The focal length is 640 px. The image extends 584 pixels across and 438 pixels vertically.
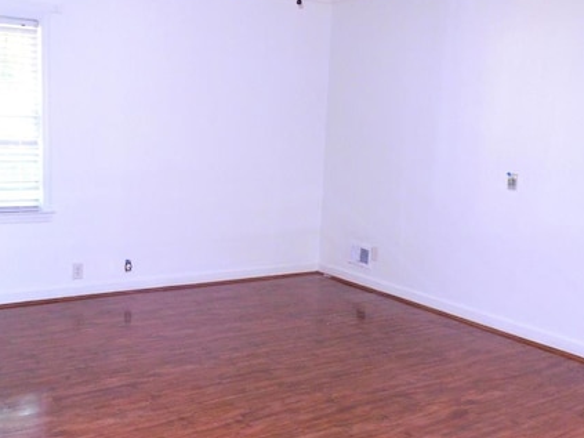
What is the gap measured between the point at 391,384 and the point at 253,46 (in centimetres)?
332

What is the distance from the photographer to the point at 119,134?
16.7ft

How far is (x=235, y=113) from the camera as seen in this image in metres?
5.70

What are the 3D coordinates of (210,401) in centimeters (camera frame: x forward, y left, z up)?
(332, 43, -95)

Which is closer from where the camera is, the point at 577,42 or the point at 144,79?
the point at 577,42

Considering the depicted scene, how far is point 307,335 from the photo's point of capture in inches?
177

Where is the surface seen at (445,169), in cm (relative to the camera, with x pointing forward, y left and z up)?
(517, -120, 39)

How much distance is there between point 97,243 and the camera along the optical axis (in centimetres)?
511

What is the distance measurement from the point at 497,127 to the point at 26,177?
11.6 ft

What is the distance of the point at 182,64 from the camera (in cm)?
535

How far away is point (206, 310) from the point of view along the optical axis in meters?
4.95

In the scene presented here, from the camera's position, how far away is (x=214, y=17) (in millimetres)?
5462

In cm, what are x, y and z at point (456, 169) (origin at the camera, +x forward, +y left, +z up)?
(508, -126, 38)

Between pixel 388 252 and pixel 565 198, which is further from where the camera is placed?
pixel 388 252

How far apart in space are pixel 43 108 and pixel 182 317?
6.22 ft

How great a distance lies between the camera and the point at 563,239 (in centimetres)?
439

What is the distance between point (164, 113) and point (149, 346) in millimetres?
2100

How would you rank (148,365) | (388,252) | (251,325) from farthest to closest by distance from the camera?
(388,252) → (251,325) → (148,365)

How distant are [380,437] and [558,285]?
6.63 feet

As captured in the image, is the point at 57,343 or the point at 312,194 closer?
the point at 57,343

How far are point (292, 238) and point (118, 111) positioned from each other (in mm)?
2103

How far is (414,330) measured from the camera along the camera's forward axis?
473cm

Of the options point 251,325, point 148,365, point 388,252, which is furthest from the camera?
point 388,252
